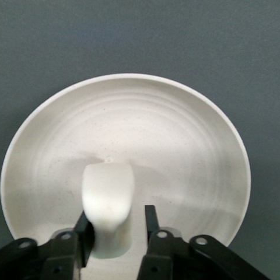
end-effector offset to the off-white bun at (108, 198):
left by 0.5 cm, up by 3.2 cm, back by 2.8 cm
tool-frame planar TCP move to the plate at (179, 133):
right by 4.8 cm, up by 6.7 cm
